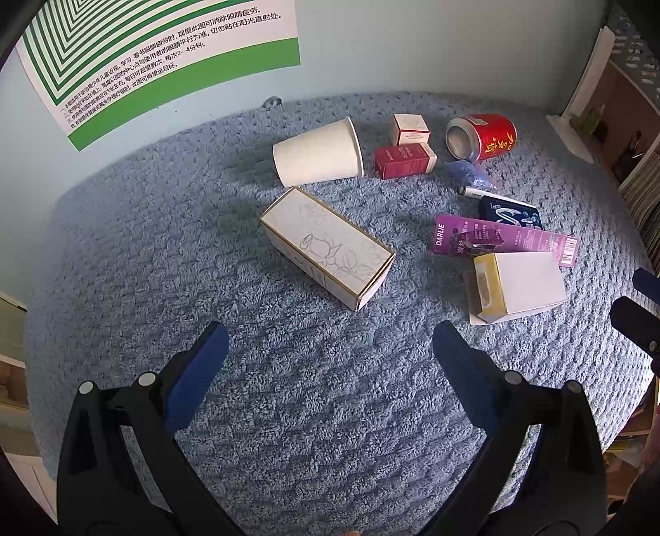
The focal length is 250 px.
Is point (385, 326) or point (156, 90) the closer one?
point (385, 326)

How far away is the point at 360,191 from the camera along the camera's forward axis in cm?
28.0

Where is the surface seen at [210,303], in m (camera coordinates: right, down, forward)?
(-0.121, 0.045, 0.232)

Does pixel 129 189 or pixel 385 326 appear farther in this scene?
pixel 129 189

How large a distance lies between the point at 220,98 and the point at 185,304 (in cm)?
33.6

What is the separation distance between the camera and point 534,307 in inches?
7.12

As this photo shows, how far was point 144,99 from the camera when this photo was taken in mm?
277

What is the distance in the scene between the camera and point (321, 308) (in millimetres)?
229

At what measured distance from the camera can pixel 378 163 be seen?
0.920ft

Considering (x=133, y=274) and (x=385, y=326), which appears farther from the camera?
(x=133, y=274)

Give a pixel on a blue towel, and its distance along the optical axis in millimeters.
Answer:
[289, 392], 197 millimeters

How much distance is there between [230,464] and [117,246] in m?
0.314

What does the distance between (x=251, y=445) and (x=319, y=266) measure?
0.571 feet

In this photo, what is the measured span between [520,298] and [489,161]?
0.222m

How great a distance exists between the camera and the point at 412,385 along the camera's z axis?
0.639 ft

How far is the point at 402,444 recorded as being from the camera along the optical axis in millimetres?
172

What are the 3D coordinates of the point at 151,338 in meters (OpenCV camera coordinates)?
(-0.195, 0.087, 0.216)

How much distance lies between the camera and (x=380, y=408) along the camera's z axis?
0.616 ft

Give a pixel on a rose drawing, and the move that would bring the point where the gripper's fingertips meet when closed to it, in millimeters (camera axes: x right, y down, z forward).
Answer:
[326,248], offset (-4, -43, 69)
